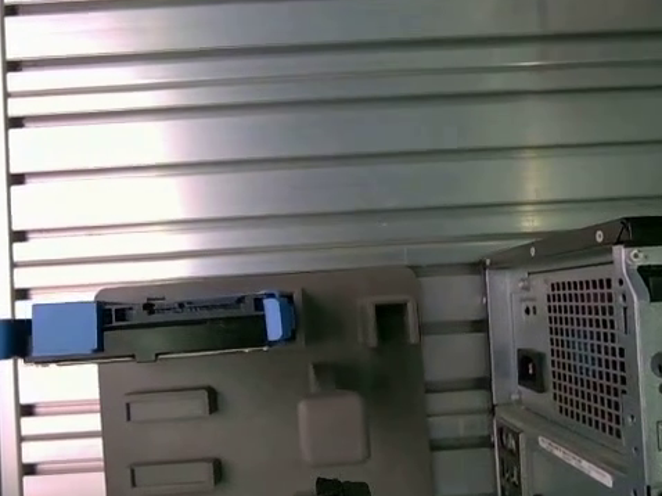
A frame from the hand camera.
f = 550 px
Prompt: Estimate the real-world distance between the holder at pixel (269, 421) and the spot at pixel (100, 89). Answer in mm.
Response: 257 millimetres.

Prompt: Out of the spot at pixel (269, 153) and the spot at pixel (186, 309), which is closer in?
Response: The spot at pixel (186, 309).

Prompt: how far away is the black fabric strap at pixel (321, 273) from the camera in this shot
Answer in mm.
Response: Black fabric strap not visible.

